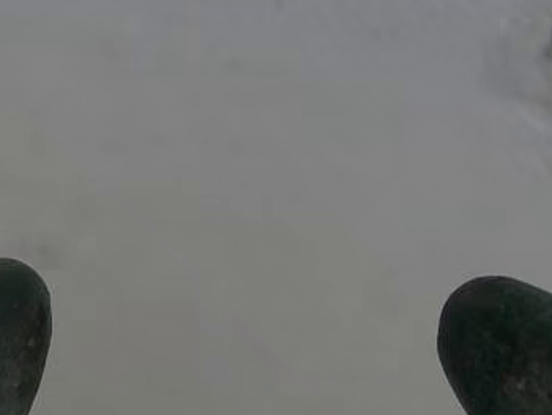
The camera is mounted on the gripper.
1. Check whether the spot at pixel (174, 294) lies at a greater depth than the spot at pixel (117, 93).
yes
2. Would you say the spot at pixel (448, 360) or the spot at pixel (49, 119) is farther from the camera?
the spot at pixel (49, 119)
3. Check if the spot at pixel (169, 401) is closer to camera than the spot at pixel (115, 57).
no
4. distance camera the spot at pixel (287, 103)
11.0in
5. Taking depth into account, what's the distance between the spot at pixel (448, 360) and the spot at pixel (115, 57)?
8.1in
